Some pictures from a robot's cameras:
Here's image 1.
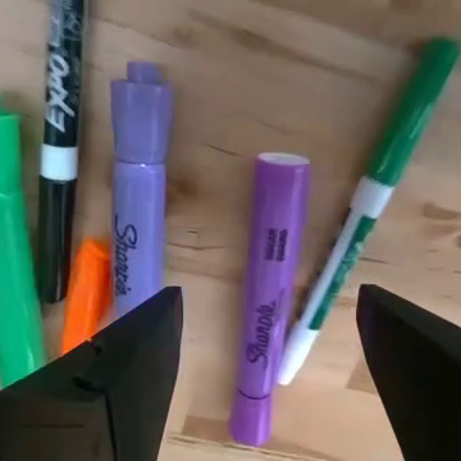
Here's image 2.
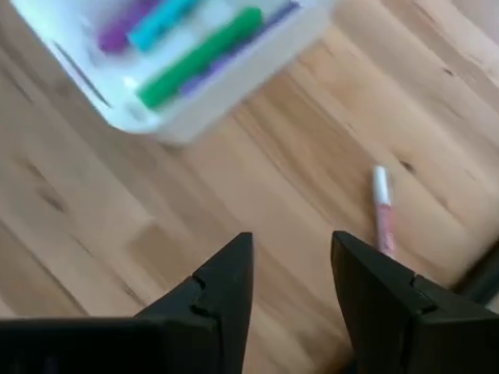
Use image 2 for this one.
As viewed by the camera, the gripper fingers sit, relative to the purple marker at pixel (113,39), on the right.
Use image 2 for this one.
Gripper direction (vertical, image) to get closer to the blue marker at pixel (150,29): up.
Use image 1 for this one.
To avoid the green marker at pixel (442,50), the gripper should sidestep left.
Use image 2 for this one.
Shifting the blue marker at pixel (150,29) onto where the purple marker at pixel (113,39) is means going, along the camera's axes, 0.030 m to the left, 0.008 m down and 0.001 m forward.
